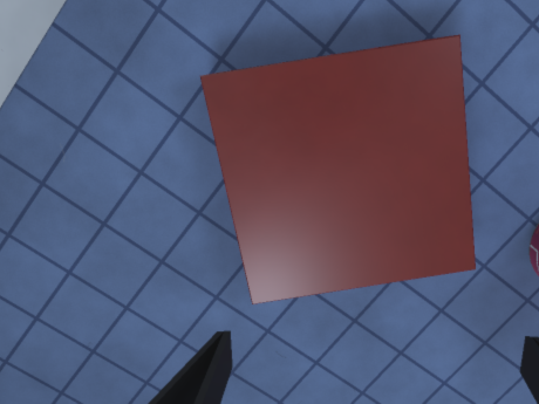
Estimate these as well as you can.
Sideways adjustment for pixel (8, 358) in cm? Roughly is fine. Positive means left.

26

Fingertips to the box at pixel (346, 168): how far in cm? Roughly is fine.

19

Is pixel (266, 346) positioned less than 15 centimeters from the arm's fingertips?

no

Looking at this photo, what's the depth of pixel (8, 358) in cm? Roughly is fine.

36

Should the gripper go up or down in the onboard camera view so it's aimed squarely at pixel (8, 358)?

down

